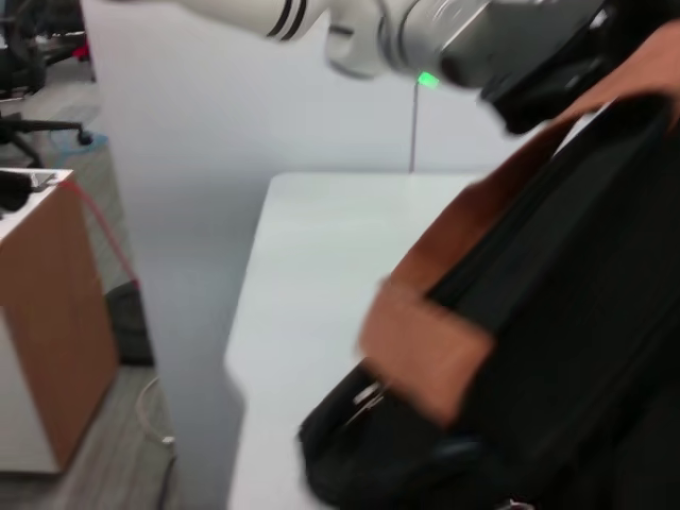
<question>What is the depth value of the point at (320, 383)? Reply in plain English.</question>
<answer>508 millimetres, roughly.</answer>
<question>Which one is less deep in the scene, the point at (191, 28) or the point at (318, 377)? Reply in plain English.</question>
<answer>That's the point at (318, 377).</answer>
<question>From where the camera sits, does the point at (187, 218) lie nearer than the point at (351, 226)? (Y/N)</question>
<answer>N</answer>
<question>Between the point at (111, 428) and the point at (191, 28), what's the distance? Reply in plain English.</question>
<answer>The distance is about 1101 millimetres.</answer>
